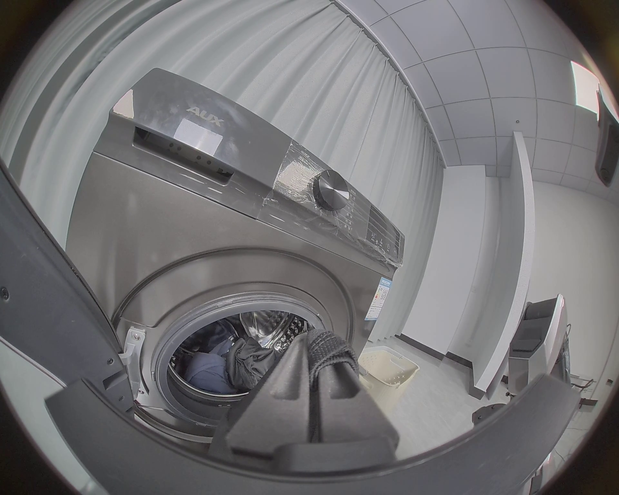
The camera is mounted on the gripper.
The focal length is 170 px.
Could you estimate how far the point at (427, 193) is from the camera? Approximately 1.84 metres.
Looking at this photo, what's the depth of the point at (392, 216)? It's 1.35 metres away.
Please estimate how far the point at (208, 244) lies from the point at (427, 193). Around 2.46 metres.
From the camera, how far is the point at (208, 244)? I'd say 0.17 metres.
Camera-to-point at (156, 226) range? Approximately 0.13 metres.
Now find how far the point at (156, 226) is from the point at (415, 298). My estimate is 2.77 metres.
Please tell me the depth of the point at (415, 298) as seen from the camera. Maybe 2.15 metres.
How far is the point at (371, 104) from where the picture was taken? Approximately 1.03 metres.
